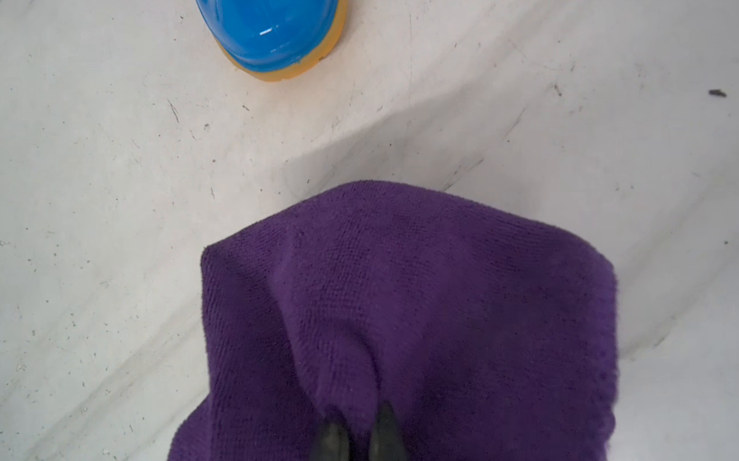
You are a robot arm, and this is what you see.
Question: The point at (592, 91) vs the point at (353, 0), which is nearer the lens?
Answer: the point at (592, 91)

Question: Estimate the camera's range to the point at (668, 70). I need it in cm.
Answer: about 16.6 centimeters

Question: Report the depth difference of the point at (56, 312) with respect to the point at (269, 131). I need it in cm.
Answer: about 3.6 centimeters

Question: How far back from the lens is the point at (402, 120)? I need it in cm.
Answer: about 19.8 centimeters

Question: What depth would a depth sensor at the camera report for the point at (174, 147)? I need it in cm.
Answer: about 23.9 centimeters

